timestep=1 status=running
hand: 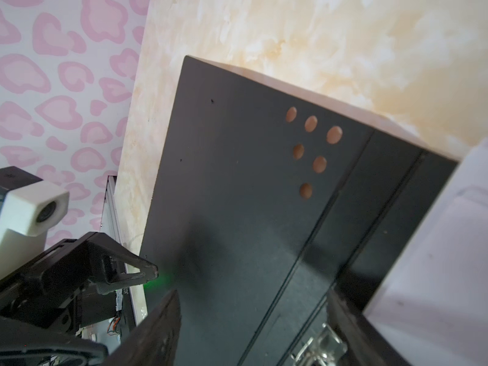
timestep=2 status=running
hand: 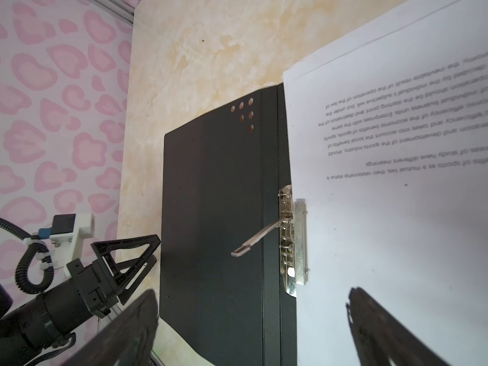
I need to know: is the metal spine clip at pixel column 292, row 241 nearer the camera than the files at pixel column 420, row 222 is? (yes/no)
no
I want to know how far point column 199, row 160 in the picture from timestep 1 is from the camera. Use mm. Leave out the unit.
202
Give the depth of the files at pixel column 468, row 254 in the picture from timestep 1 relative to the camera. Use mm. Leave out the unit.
62
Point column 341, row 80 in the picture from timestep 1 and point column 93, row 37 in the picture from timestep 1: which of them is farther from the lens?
point column 93, row 37 in the picture from timestep 1
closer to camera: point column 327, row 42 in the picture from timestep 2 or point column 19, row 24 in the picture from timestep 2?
point column 327, row 42 in the picture from timestep 2
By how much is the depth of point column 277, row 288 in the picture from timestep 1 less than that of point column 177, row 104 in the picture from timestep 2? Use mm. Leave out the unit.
246
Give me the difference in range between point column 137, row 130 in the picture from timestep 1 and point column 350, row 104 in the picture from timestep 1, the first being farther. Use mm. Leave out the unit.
292
